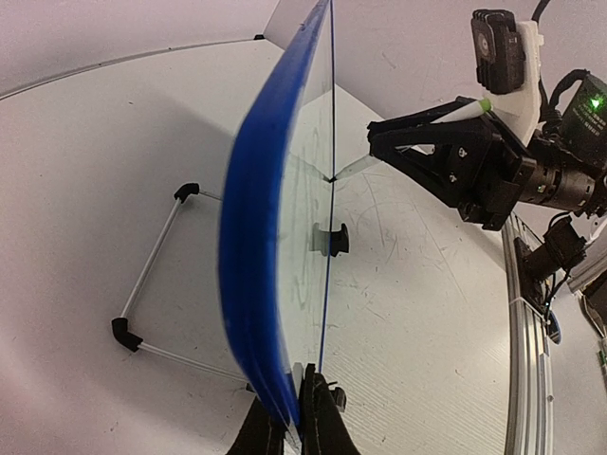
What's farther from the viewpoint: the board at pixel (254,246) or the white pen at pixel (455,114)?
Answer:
I think the white pen.
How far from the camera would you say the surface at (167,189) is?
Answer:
Depth: 28.6 centimeters.
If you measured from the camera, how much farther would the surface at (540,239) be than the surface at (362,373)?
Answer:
Just about 40.3 centimeters.
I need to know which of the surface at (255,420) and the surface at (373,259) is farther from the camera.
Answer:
The surface at (373,259), it's more distant.
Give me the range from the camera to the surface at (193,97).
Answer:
The camera is 40.0 centimeters from the surface at (193,97).
